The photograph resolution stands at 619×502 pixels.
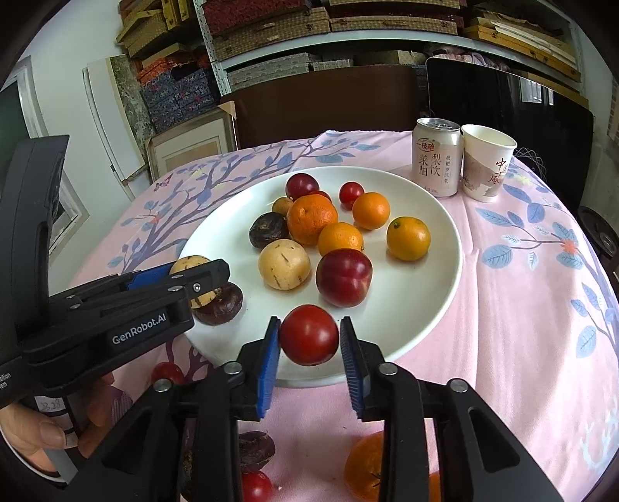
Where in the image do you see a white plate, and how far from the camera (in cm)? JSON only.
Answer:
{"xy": [438, 279], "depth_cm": 15.4}

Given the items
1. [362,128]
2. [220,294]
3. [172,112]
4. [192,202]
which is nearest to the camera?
[220,294]

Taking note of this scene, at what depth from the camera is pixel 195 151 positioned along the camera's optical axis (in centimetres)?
106.9

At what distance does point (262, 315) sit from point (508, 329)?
0.198 metres

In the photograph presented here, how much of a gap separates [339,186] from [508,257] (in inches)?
8.10

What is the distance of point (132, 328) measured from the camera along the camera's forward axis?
2.67 inches

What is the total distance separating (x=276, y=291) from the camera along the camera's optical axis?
19.9 cm

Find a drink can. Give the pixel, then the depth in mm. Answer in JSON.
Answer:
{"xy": [437, 157], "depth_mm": 225}

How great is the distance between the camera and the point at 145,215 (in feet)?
1.317

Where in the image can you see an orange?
(364, 468)

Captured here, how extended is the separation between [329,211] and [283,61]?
1.038 m

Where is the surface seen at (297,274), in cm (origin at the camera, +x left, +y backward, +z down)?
(0.9, -18.3, 1.8)

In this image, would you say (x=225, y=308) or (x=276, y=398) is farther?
(x=225, y=308)

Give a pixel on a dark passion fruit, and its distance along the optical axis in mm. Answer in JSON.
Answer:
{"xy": [221, 308], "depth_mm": 170}

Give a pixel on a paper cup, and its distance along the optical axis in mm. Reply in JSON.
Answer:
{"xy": [486, 166], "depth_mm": 203}

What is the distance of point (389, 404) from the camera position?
0.061 meters

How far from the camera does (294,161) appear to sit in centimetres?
39.2

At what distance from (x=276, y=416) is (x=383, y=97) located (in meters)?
1.059

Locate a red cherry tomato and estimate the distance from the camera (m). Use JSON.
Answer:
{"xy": [309, 335], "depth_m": 0.103}

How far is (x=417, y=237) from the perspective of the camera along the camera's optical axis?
17.1cm

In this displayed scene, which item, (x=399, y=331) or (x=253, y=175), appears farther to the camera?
(x=253, y=175)

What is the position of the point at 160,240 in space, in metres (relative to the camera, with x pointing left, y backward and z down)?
(0.228, -0.315, -0.019)

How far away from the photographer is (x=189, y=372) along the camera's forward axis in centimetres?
16.0
